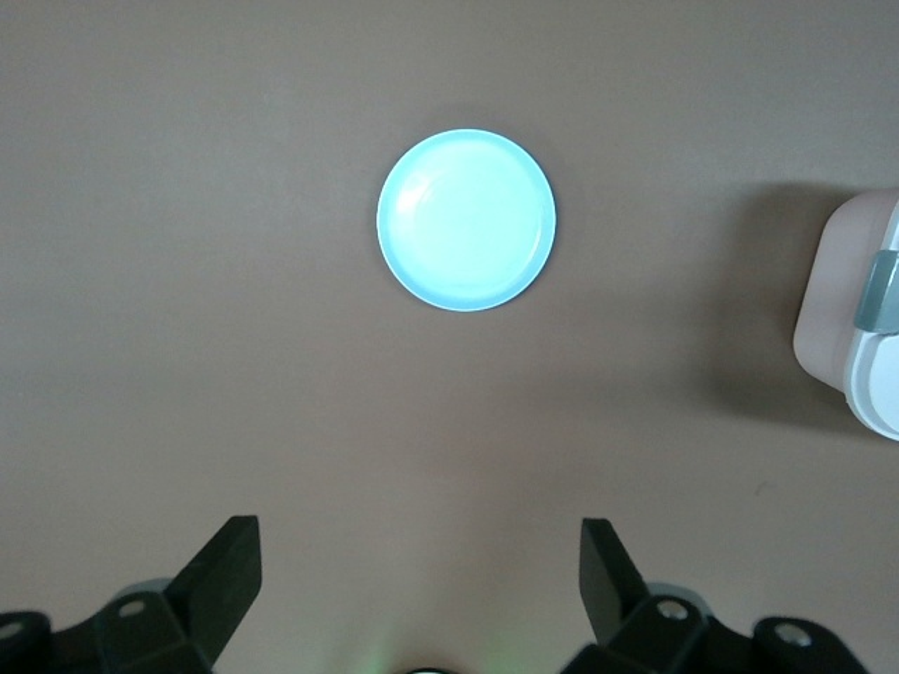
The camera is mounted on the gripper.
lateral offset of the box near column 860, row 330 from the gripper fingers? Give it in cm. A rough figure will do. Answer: 34 cm right
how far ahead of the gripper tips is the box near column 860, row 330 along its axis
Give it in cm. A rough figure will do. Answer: 28 cm
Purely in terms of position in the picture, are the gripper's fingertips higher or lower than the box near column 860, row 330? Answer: lower
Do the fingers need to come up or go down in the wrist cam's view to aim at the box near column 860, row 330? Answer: up
